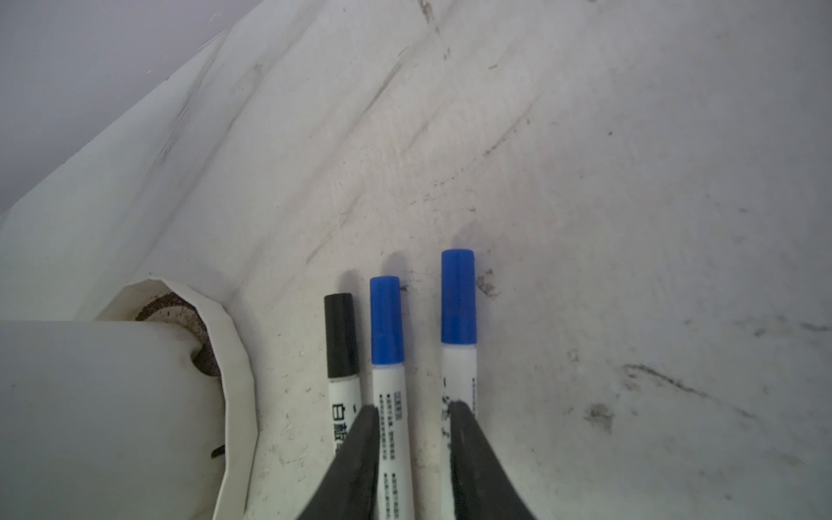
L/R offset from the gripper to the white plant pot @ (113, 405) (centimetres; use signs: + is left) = 12.0
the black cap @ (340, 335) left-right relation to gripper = left
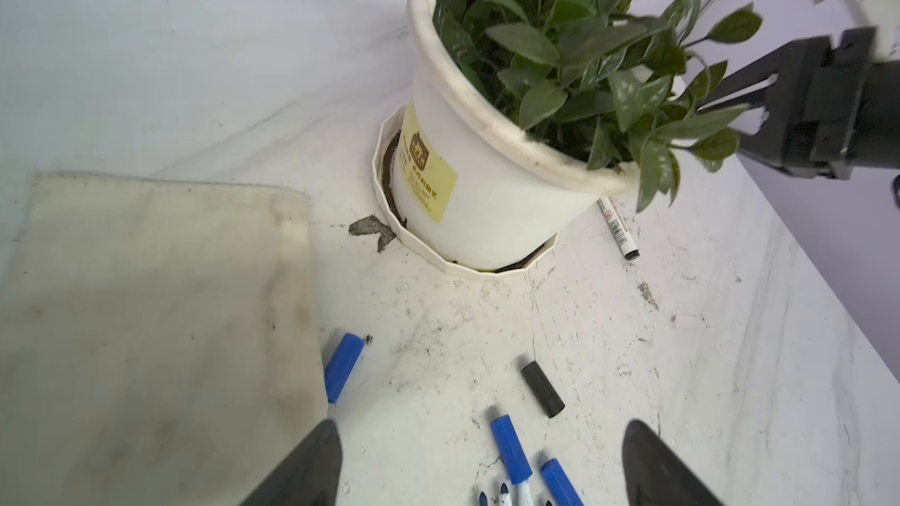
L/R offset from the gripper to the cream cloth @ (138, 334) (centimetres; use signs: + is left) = 16.6
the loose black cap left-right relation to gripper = right
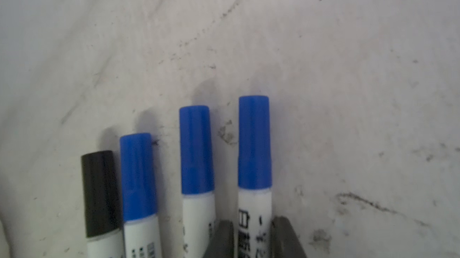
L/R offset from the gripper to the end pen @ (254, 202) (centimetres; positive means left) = -0.2
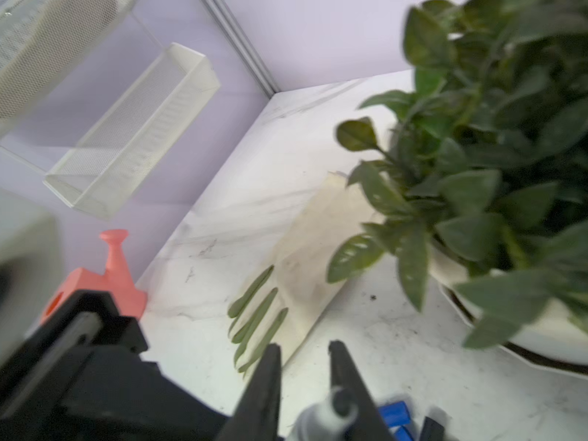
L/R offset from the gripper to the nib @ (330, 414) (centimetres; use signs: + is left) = -0.8
